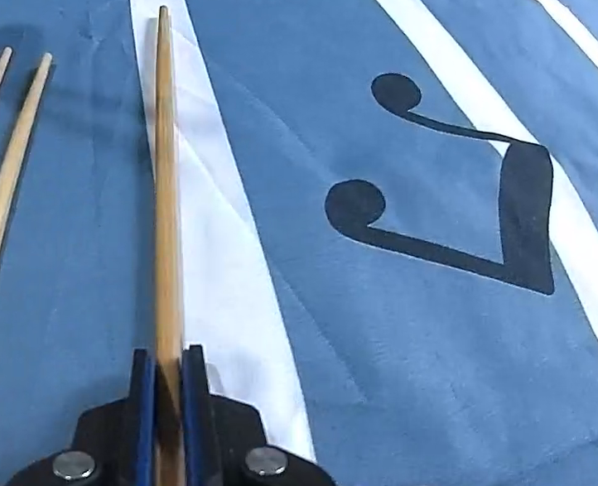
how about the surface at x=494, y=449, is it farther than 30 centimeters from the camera No
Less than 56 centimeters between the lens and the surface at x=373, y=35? Yes
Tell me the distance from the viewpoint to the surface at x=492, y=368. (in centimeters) Around 13.7 centimeters
